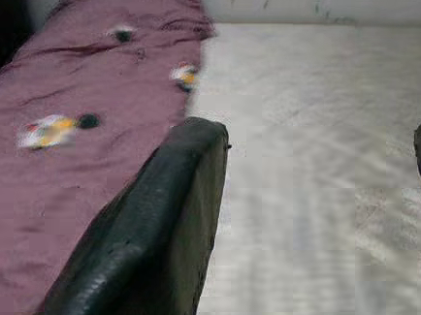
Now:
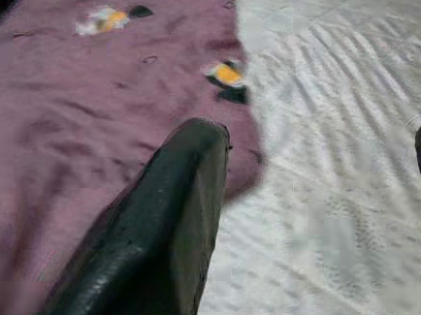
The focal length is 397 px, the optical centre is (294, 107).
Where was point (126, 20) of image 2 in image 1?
[69, 133]
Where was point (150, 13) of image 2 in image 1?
[97, 123]
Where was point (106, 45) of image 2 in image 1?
[36, 167]
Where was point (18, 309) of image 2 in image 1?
out of view
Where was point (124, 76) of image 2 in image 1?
[36, 216]
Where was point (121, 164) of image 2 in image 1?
out of view
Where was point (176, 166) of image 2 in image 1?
on the gripper
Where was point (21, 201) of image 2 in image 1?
out of view
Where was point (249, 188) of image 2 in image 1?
out of view
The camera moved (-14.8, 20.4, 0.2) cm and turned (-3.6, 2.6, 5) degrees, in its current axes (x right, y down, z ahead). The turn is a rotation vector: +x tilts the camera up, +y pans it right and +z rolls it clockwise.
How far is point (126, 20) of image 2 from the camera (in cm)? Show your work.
In image 1: (69, 133)
Lens distortion: small
Corrected for the turn = (69, 133) rotated by (3.6, -2.6, -5) degrees = (48, 129)
Parallax in y = 129 - 20 = 109 px
Pixels from centre = 129 - 107 = 22 px
Depth = (focal length × move down - pixels from centre × move ahead) / parallax = (397 × 20.4 - 22 × 0.2) / 109 = (8098.8 - 4.4) / 109 = 8094.4 / 109 = 74.3 cm
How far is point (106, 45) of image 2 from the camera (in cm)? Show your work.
In image 1: (36, 167)
Lens distortion: small
Corrected for the turn = (36, 167) rotated by (3.6, -2.6, -5) degrees = (18, 167)
Parallax in y = 167 - 45 = 122 px
Pixels from centre = 167 - 107 = 60 px
Depth = (focal length × move down - pixels from centre × move ahead) / parallax = (397 × 20.4 - 60 × 0.2) / 122 = (8098.8 - 12) / 122 = 8086.8 / 122 = 66.3 cm
